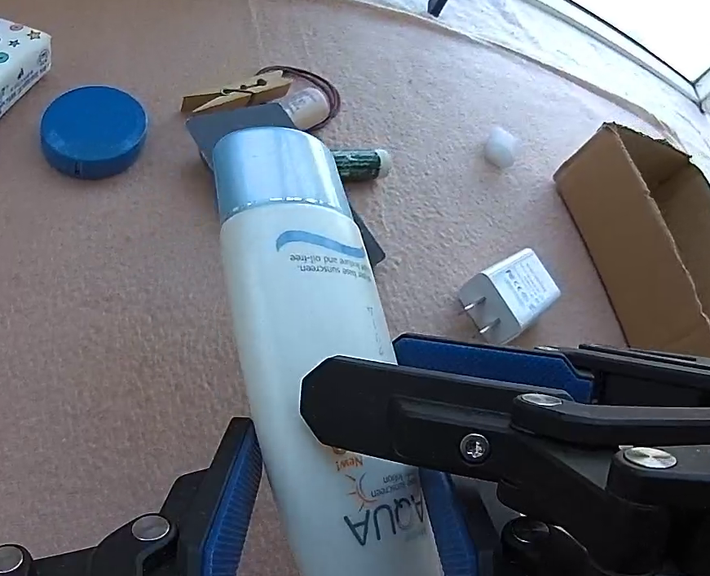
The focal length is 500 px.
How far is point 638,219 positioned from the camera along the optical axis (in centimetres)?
28.1

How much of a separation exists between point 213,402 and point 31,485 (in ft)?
0.238

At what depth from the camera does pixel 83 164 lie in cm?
18.1

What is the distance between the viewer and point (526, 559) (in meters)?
0.068

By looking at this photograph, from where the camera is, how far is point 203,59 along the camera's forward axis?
10.05 inches

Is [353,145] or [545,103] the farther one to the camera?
[545,103]

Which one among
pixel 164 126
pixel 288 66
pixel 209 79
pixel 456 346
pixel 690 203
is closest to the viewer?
pixel 456 346

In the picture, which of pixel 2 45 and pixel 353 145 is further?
pixel 353 145

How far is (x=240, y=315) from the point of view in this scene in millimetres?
119

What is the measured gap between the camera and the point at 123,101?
20.2cm

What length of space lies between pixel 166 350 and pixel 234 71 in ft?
0.558

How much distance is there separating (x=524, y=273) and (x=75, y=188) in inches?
8.45

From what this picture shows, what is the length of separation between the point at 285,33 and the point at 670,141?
0.550 meters

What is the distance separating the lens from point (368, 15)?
35.9 centimetres

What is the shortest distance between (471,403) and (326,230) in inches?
2.43

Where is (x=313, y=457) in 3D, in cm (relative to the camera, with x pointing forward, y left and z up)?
(10.7, 0.9, -3.8)

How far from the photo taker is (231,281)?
12.2 cm

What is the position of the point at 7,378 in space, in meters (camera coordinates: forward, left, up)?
(0.141, 0.119, -0.031)

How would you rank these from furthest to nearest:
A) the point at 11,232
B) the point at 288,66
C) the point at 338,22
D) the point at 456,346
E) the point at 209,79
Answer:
the point at 338,22
the point at 288,66
the point at 209,79
the point at 11,232
the point at 456,346

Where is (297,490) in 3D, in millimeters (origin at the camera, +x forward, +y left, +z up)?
(106, 13, -46)

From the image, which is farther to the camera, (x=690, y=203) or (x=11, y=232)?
(x=690, y=203)

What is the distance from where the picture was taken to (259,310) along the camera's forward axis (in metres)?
0.117

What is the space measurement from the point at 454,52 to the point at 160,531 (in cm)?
41.1
